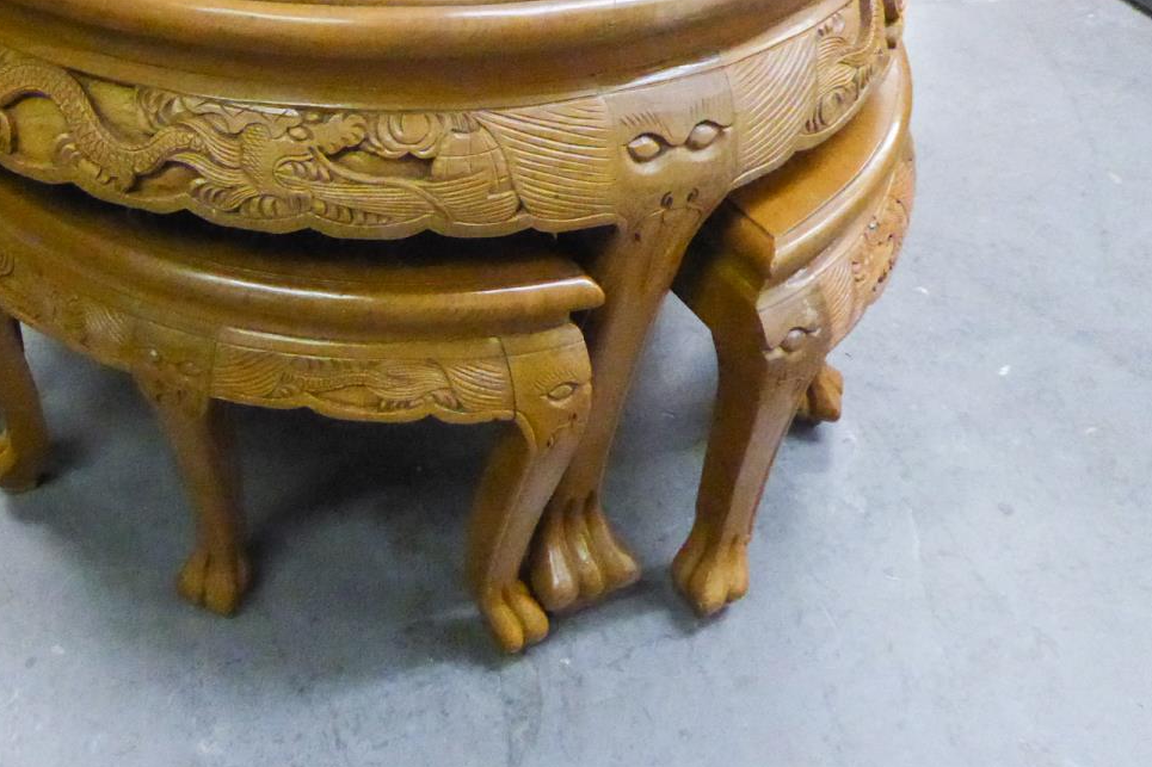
From the image, the width of the ball and claw foot at (577, 556) is estimated at eight centimetres.
